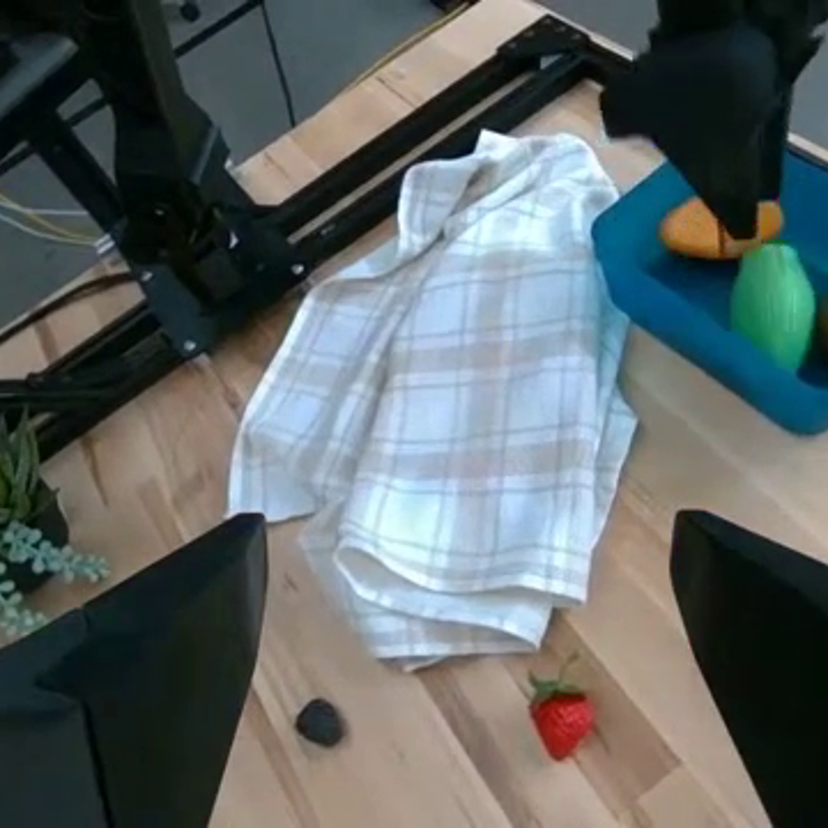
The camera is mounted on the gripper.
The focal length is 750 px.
Would a sideways shift to the camera's left take the gripper toward or away from the dark berry? -> toward
Trimming the picture from its right side, which would disappear sooner: the dark berry or the red strawberry at pixel (560,702)? -> the red strawberry
Imagine wiping the image blank with a sideways stroke beginning at the left border. Does the red strawberry at pixel (560,702) vanish ahead of the centre point? -> no
